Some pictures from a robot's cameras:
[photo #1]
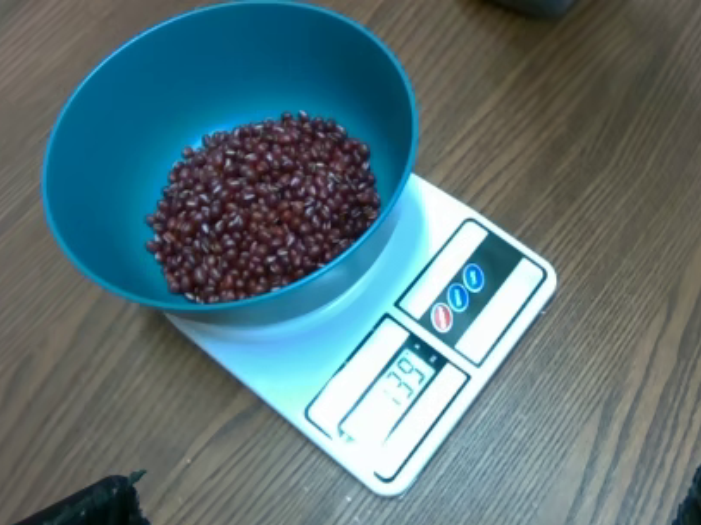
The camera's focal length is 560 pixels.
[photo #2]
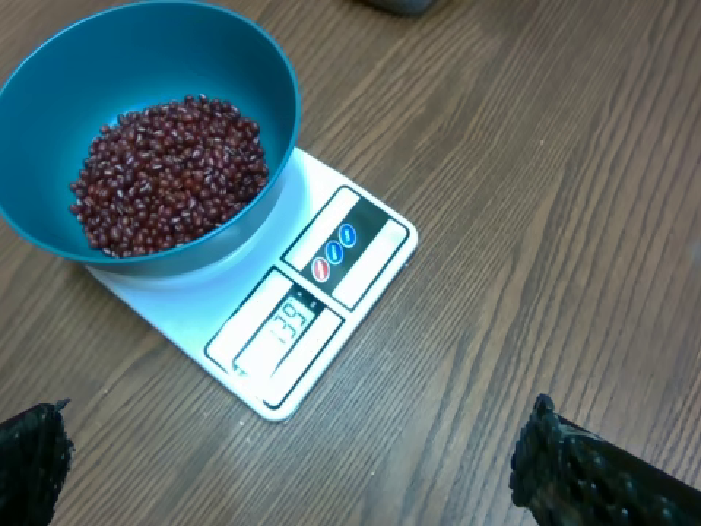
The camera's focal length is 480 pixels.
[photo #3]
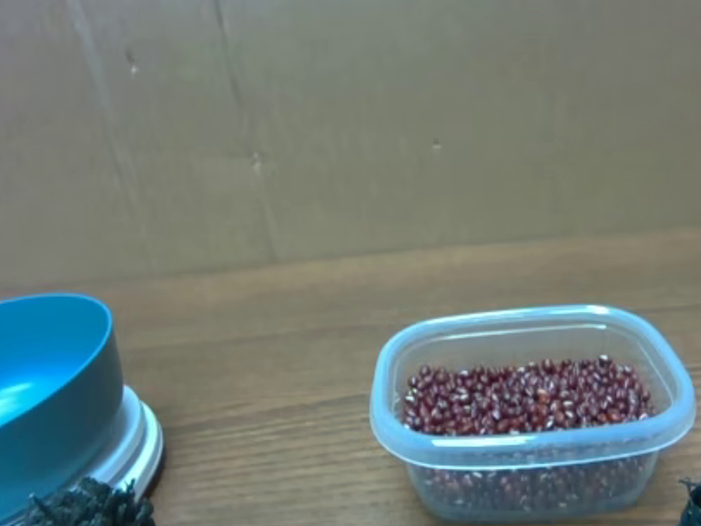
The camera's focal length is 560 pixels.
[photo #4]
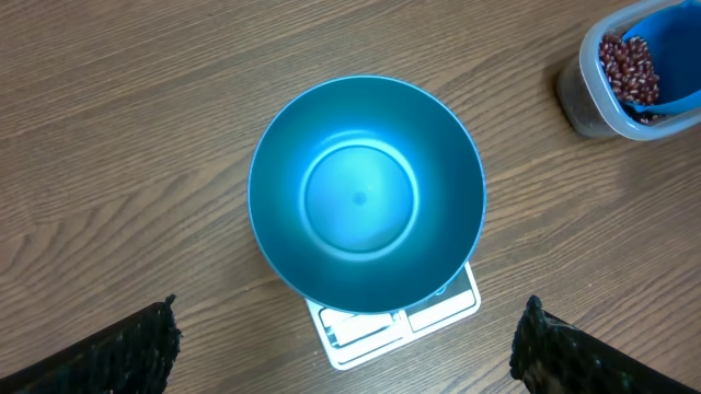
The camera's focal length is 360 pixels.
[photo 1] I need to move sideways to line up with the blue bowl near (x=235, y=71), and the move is ten centimetres to the left.
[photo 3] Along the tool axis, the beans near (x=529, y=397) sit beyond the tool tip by twenty centimetres.
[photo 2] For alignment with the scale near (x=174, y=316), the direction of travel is left.
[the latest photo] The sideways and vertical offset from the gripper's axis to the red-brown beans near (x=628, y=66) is twenty-five centimetres to the right and four centimetres up.
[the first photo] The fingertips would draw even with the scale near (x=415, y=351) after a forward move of eighteen centimetres.
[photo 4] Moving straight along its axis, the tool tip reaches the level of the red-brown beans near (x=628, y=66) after twenty-seven centimetres.
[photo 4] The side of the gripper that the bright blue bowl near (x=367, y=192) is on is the right.
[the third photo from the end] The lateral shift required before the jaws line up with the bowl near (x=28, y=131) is sixteen centimetres to the left.
